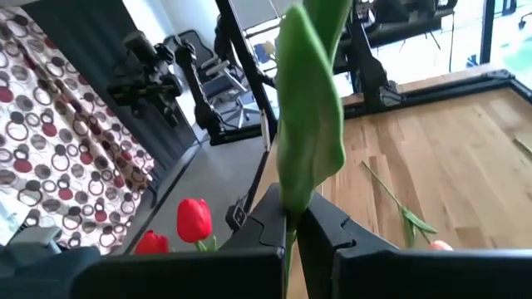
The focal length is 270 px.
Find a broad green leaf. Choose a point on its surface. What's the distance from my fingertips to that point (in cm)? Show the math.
Where the fingertips would meet: pixel (297, 195), depth ≈ 10.9 cm
Broad green leaf: pixel (311, 154), depth ≈ 7.9 cm
Forward = object depth − fingertip depth = 7.9 − 10.9 = -3.0 cm
Right of the fingertips ≈ 0.1 cm
Down from the fingertips ≈ -1.7 cm
Straight-line distance = √(forward² + right² + down²) = √((-3.0)² + 0.1² + (-1.7)²) = 3.4 cm
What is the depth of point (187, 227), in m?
0.273
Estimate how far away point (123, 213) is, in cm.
228.2
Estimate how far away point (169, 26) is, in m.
3.552
